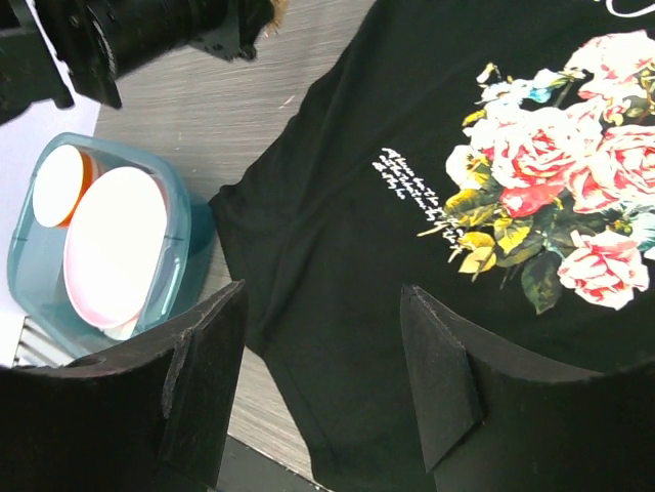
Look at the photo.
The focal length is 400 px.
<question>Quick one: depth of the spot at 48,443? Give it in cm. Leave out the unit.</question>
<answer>5.0</answer>
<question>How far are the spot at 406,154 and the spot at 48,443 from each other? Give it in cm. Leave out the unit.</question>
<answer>35.0</answer>
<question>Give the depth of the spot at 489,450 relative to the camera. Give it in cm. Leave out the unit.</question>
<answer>6.9</answer>
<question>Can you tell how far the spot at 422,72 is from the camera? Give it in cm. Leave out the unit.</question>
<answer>37.0</answer>
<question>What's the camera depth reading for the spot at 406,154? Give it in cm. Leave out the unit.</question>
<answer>36.6</answer>
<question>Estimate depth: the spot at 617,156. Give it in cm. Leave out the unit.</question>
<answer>27.8</answer>
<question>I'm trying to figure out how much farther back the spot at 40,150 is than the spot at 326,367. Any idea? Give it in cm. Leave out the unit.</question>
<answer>29.7</answer>
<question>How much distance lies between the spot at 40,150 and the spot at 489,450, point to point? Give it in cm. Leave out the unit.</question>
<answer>81.5</answer>
